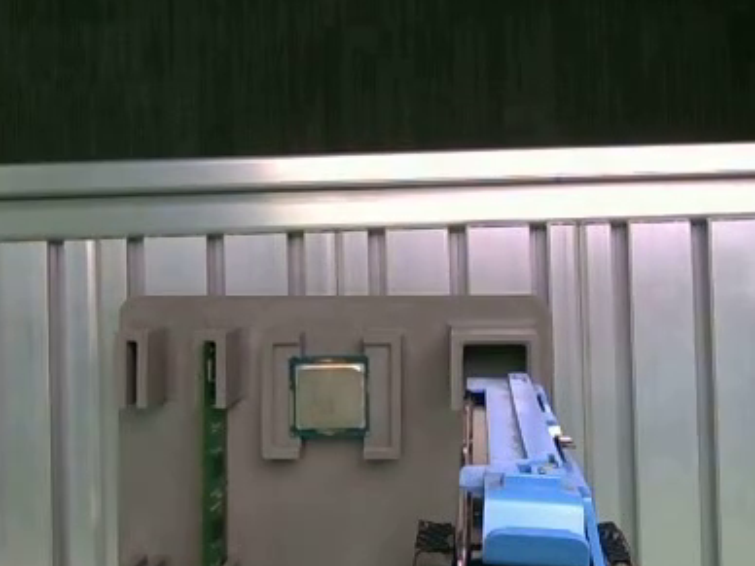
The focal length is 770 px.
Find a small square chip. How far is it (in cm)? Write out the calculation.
Location: (329, 393)
Opposite edges: (328, 357), (331, 437)
Span in pixels = sqrt((331 - 328)^2 + (437 - 357)^2) = 80 px
True span: about 3.7 cm
Distance from the camera = focal length * true span / span in pixels = 770 * 3.7 / 80 = 35.6 cm
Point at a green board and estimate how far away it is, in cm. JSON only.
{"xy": [213, 471], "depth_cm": 35.0}
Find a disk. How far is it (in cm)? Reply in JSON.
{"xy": [518, 500], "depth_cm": 13.7}
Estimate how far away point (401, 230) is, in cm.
37.7
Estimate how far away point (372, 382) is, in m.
0.359
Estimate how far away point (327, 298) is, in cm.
36.9
